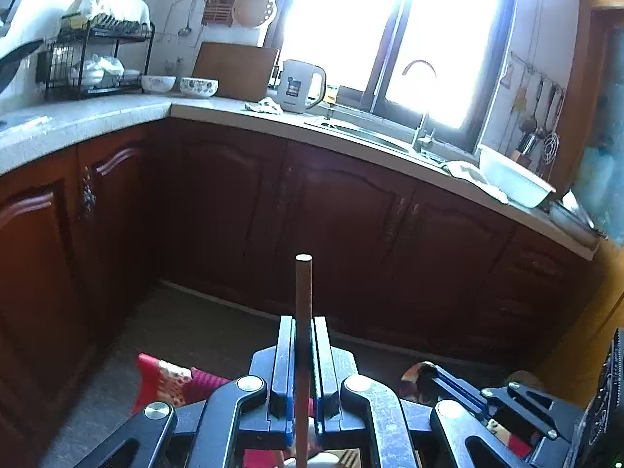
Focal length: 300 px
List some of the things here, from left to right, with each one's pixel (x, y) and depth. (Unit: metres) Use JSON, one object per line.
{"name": "white bowl", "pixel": [95, 77], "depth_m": 0.725}
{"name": "white bowl", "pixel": [129, 75], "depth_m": 0.909}
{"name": "white bowl", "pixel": [157, 83], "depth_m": 0.962}
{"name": "white bowl", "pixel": [197, 87], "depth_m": 0.961}
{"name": "wooden cutting board", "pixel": [243, 72], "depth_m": 1.177}
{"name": "white electric kettle", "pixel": [294, 86], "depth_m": 1.081}
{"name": "white bowl", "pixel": [522, 186], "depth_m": 0.837}

